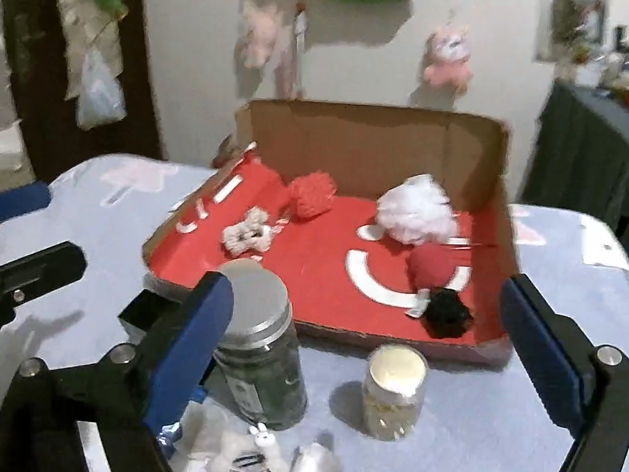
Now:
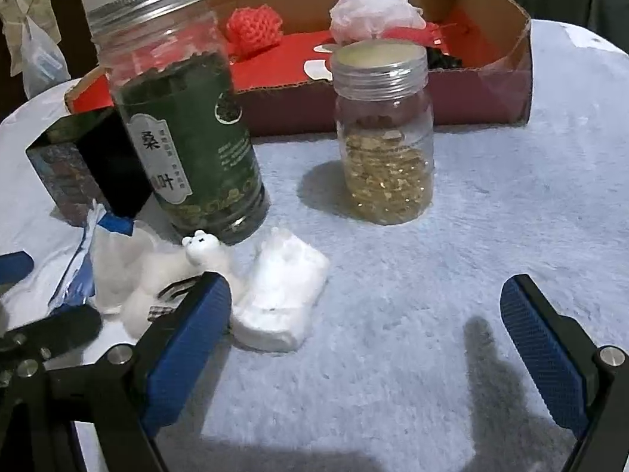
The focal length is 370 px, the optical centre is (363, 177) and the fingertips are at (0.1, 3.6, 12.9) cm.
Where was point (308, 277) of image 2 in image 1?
out of view
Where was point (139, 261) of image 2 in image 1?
[219, 436]
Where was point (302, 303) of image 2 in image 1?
out of view
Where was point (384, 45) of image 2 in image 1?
[403, 359]
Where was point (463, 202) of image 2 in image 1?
[434, 436]
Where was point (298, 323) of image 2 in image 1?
out of view
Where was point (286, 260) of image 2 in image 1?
[318, 466]
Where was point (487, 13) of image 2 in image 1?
[503, 249]
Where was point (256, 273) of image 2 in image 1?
[299, 468]
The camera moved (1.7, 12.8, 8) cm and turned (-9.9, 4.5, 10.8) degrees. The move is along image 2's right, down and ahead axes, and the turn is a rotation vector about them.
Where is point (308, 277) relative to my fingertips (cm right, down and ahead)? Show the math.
In image 1: out of view, so can't triangulate
Estimated depth ≈ 13.7 cm
Right of the camera = (x - centre x) * depth / focal length = (308 - 363) * 13.7 / 370 = -2.0 cm
Down from the camera = (y - centre y) * depth / focal length = (277 - 177) * 13.7 / 370 = 3.7 cm
From the fingertips = (right, down, depth) - fingertips = (-2.0, 3.7, 13.7) - (0.1, 3.6, 12.9) = (-2.1, 0.1, 0.8) cm
If I closed now, would that point be between the fingertips? maybe
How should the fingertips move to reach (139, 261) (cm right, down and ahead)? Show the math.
In image 1: (219, 436)
Lens distortion: too large to triangulate
Estimated depth ≈ 15.5 cm
Right of the camera ≈ -11.1 cm
Down from the camera ≈ 4.1 cm
From the fingertips = (right, down, depth) - fingertips = (-11.1, 4.1, 15.5) - (0.1, 3.6, 12.9) = (-11.2, 0.5, 2.6) cm
If I closed now, would that point be between the fingertips? no
